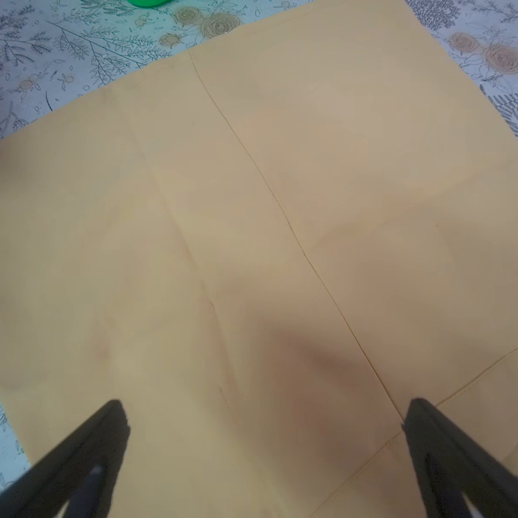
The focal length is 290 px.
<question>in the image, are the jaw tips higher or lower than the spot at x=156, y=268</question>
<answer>Lower.</answer>
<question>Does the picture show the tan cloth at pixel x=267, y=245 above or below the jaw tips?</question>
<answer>Above.</answer>
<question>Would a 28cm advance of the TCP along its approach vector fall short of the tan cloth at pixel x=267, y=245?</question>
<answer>No.</answer>
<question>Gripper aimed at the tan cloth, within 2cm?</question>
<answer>Yes.</answer>
